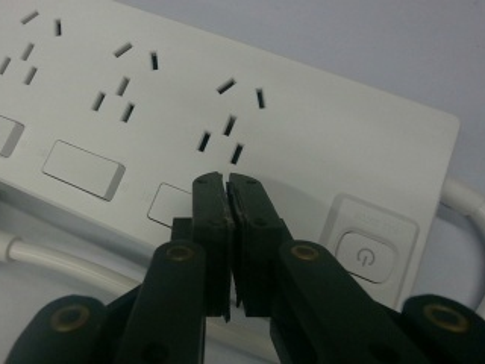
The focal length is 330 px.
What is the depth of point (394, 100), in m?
0.12
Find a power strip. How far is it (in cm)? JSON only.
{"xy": [90, 100], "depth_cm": 12.7}
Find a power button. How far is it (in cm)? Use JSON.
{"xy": [366, 257], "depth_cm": 10.7}
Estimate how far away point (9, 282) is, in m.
0.14
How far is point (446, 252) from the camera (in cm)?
13.0
